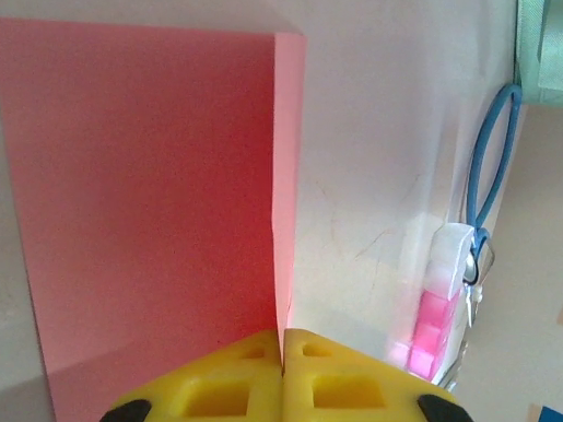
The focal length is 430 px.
Need the camera-distance difference: the spot at pixel (398, 257) minus the paper seen at (145, 202). 0.197 m behind.
Verify: the spot at pixel (160, 230) has smaller depth from the camera than the spot at pixel (480, 378). True or false? True.
Depth to the spot at pixel (171, 168), please. 0.100 m, roughly.
does the spot at pixel (233, 368) sit closer to the lens than the spot at pixel (190, 314) does
True or false? True.
Estimate the camera's range to the spot at pixel (89, 402). Roughly 0.111 m from the viewpoint.
I'd like to know the distance between the paper seen at (145, 202) and the spot at pixel (171, 168). Roughly 0.010 m in a straight line.
